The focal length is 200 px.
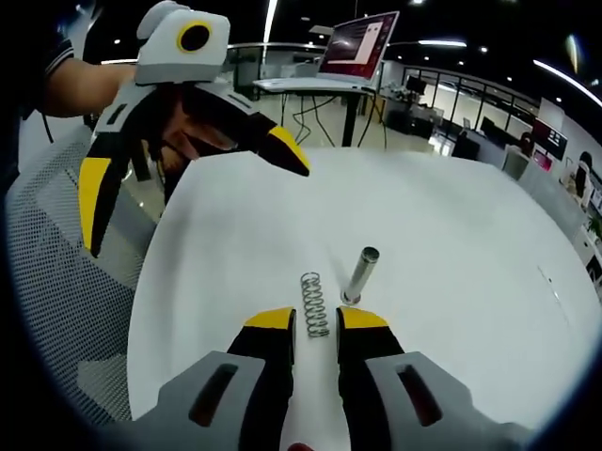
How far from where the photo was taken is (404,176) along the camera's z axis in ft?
1.155

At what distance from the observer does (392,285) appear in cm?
16.3

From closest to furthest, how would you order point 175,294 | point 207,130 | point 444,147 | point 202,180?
point 175,294, point 207,130, point 202,180, point 444,147

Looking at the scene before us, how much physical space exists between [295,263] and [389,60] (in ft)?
20.382

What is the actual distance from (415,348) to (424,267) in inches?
3.58

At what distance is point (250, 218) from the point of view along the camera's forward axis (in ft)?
0.730

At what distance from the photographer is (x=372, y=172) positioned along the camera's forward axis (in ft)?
1.136

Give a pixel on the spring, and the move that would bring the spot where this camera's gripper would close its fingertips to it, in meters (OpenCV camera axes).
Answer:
(312, 303), offset (-0.002, 0.000, 0.019)

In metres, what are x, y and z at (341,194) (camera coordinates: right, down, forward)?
(0.045, -0.038, 0.275)

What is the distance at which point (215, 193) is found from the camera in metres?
0.260

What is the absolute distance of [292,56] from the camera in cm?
366.4

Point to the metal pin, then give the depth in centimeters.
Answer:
[359,274], 12.9 centimeters

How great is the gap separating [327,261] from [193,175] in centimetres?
27.9

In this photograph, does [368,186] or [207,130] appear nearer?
[207,130]

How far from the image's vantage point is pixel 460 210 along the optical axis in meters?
0.275

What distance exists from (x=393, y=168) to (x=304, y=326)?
0.354 meters

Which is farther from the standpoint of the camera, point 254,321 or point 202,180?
point 202,180

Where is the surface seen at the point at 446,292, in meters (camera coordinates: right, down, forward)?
(0.135, 0.070, 0.154)

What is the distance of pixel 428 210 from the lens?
26.4 centimetres
